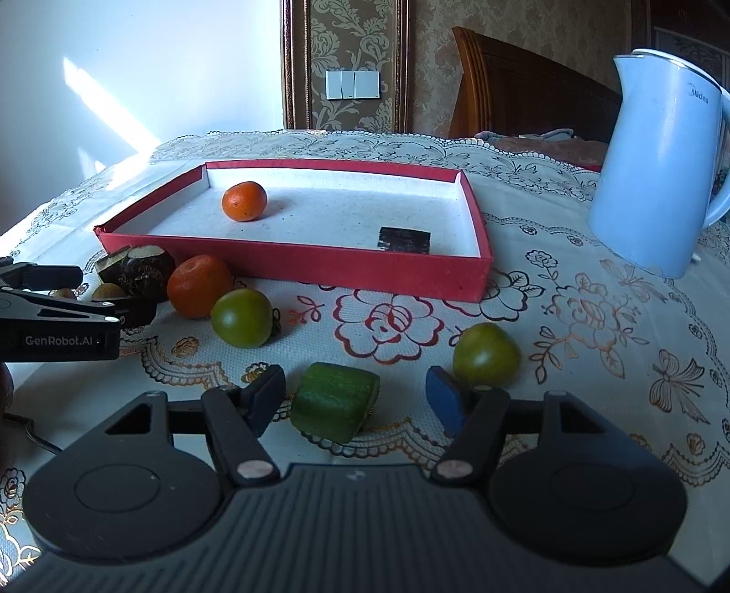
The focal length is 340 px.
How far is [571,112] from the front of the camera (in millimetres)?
1296

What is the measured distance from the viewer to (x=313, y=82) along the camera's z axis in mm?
843

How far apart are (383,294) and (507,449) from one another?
0.129m

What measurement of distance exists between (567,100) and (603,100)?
556 mm

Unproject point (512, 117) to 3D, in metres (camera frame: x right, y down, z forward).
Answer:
(0.622, -0.675, 1.117)

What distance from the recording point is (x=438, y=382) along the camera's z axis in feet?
0.369

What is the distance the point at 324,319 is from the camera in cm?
20.7

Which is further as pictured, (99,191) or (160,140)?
(160,140)

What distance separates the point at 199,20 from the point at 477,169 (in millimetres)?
854

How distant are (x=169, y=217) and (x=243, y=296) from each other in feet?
0.737

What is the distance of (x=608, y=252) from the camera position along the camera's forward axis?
0.909 ft

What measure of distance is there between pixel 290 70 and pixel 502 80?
0.811 meters

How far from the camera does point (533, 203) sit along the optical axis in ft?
1.199

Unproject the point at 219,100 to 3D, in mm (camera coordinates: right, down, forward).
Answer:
(-391, -540, 814)

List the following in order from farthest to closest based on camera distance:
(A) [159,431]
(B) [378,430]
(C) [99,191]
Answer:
(C) [99,191], (B) [378,430], (A) [159,431]

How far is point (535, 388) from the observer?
0.520 ft

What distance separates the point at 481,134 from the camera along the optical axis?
1050mm

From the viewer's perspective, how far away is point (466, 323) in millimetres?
200

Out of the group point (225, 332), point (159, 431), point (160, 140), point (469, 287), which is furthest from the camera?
point (160, 140)

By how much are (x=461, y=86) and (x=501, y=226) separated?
40.83 inches

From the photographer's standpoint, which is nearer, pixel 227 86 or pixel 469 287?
pixel 469 287

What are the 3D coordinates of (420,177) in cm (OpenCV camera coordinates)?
(7.1, -12.1, 35.2)

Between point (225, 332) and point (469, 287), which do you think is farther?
point (469, 287)
